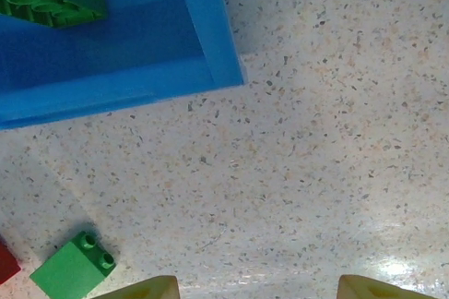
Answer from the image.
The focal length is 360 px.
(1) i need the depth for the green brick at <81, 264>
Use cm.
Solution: 21.5 cm
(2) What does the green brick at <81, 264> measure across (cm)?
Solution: 3.0 cm
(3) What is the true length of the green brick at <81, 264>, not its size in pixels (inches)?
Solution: 1.7 in
